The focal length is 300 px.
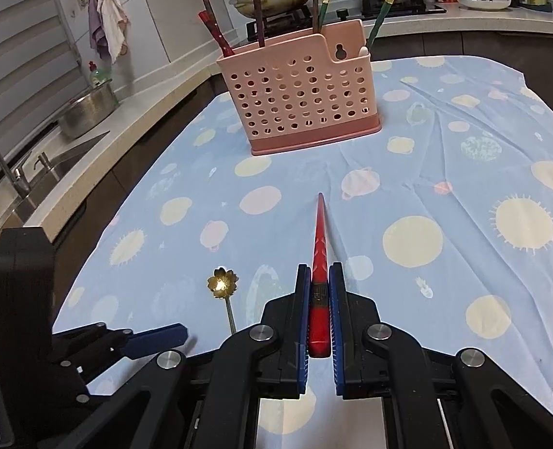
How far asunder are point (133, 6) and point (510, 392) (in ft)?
3.961

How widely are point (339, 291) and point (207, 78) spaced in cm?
96.4

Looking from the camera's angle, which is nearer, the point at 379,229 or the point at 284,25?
the point at 379,229

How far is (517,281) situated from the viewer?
168 mm

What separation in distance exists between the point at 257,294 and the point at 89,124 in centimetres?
97.1

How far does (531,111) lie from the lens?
0.962 feet

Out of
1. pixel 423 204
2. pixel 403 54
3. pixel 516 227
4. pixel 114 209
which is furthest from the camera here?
pixel 403 54

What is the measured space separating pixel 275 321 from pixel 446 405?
5.5 centimetres

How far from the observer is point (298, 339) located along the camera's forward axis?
7.8 centimetres

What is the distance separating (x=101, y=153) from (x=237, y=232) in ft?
1.415

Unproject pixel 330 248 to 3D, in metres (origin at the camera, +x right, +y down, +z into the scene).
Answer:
(0.047, 0.021, 0.260)

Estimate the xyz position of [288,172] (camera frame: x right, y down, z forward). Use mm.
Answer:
(14, -64, 362)

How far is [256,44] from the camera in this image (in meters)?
0.357

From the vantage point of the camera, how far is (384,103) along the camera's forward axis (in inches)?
16.38

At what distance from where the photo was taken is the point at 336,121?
1.204ft

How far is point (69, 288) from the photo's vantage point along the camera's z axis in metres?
0.472

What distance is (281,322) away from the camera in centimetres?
8.7

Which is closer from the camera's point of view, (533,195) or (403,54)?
(533,195)

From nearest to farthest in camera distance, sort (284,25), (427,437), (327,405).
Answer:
(427,437)
(327,405)
(284,25)

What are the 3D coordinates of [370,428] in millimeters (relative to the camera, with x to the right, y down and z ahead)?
(52, 127, 147)

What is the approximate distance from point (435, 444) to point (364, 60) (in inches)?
14.46

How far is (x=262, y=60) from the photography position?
1.044 ft

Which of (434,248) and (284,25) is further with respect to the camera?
(284,25)
